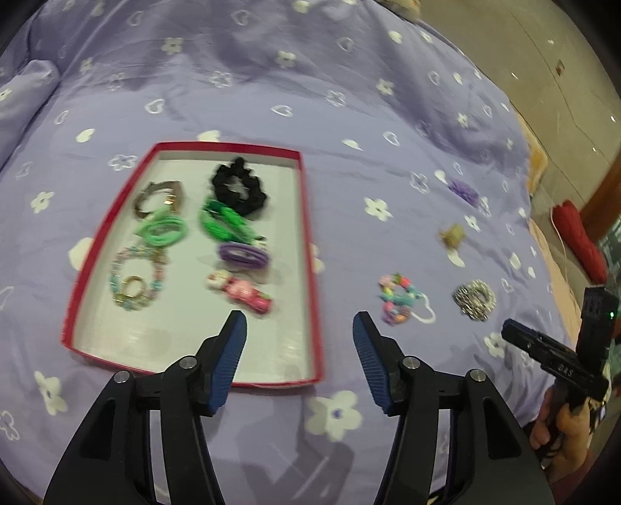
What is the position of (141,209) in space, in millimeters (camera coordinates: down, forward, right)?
(-53, 233, -186)

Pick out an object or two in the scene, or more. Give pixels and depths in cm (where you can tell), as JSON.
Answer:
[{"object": "black scrunchie", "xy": [239, 192], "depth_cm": 25.1}, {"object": "pink clip", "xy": [243, 293], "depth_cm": 19.2}, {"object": "red-rimmed tray", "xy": [305, 249], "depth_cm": 22.9}, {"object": "silver sparkly scrunchie", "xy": [474, 299], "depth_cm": 26.4}, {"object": "purple scrunchie", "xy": [464, 190], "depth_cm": 41.4}, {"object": "colourful bead bracelet", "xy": [398, 297]}]

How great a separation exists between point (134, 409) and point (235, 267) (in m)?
0.17

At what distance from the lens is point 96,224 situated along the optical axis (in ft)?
0.65

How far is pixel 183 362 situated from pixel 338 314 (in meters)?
0.16

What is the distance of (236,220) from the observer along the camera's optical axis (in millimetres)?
235

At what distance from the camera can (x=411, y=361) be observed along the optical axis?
0.239 ft

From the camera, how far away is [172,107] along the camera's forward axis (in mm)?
325

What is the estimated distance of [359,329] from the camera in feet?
0.34

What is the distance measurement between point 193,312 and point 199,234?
0.284 feet

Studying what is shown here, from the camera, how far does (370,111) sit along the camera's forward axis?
1.523 ft

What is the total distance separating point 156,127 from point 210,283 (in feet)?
1.01

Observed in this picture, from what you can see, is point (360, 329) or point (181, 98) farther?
point (181, 98)

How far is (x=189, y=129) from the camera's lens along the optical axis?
328mm

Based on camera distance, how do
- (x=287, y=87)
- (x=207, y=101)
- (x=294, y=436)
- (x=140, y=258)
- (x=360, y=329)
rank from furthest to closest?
(x=287, y=87) → (x=207, y=101) → (x=140, y=258) → (x=294, y=436) → (x=360, y=329)

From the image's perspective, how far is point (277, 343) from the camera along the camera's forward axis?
18.6cm

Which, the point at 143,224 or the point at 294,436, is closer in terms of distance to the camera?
the point at 294,436

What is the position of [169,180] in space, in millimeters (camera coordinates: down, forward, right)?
(-97, 269, -170)
